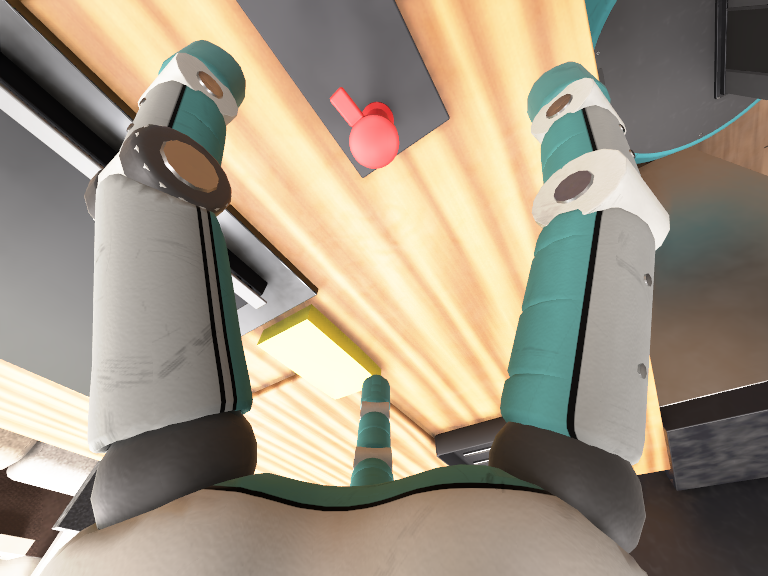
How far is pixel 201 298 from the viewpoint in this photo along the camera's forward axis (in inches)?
1.83

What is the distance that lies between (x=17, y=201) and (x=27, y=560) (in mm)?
2014

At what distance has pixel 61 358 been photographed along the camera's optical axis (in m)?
0.463

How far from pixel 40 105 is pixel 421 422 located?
693 millimetres

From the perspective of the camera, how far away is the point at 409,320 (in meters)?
0.451

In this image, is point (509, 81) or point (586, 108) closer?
point (586, 108)

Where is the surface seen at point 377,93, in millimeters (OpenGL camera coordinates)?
(-6, 170, -266)

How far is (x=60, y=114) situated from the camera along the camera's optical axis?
0.864ft

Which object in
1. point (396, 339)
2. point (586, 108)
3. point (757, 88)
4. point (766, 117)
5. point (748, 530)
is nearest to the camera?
point (586, 108)

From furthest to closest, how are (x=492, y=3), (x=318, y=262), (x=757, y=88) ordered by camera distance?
(x=757, y=88) > (x=318, y=262) > (x=492, y=3)

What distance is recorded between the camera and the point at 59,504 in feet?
4.755

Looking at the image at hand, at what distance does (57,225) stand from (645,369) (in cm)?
47.4

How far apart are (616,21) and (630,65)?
0.112 m

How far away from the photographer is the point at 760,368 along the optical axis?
0.622 meters

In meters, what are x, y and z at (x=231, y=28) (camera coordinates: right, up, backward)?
(-0.122, 0.207, -0.243)

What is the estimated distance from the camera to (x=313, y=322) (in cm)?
41.8

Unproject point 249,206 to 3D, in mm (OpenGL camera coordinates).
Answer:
(-150, 91, -339)

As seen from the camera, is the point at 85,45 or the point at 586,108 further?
the point at 85,45

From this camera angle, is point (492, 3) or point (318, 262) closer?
point (492, 3)

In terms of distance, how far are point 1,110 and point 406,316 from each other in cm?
44.2

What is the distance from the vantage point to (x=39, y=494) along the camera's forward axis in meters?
1.412

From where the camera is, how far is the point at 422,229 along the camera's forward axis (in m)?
0.355

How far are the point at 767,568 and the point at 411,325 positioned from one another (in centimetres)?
106.1
